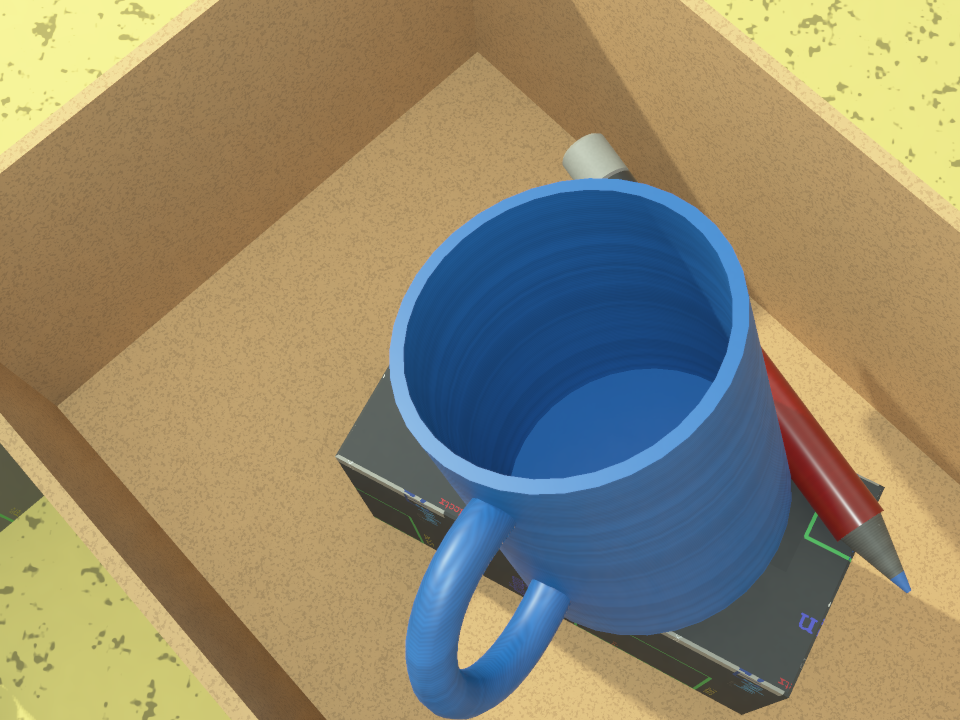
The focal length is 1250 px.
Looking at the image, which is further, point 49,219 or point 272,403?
point 272,403

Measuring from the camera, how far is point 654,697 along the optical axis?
37.6 centimetres

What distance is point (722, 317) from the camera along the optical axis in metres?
0.269

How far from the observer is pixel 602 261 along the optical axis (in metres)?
0.278

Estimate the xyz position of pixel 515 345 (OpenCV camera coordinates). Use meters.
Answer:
(0.008, -0.003, 0.294)

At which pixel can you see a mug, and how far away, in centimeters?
[576, 386], 31.9 centimeters

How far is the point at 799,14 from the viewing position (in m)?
0.453

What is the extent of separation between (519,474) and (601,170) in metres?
0.084

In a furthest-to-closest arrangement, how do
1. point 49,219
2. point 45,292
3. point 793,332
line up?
point 793,332, point 45,292, point 49,219

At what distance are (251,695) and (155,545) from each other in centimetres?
8.0

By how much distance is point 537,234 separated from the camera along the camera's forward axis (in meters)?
0.269

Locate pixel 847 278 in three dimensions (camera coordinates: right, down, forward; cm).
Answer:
(10.4, -2.3, 35.3)

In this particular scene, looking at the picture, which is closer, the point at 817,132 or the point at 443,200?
the point at 817,132

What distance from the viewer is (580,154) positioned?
333mm

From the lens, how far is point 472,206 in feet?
1.416

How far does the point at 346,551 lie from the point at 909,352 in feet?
0.590

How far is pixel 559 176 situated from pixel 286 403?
122mm

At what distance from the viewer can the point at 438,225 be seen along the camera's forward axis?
43.0 cm
